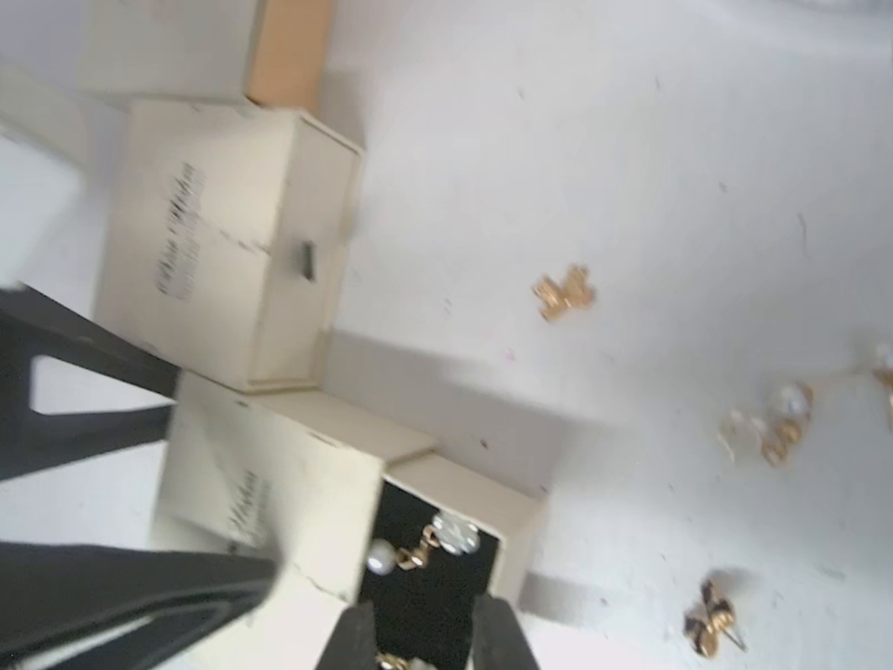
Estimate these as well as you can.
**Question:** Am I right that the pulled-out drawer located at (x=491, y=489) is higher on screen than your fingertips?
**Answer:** Yes.

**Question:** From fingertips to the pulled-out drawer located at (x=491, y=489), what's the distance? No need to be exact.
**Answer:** 7cm.

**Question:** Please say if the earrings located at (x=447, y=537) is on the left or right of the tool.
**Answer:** Right.

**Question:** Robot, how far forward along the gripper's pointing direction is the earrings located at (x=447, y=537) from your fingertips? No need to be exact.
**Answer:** 5cm.

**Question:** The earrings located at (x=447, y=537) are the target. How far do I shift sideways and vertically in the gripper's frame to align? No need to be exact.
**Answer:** Right 2cm, down 3cm.

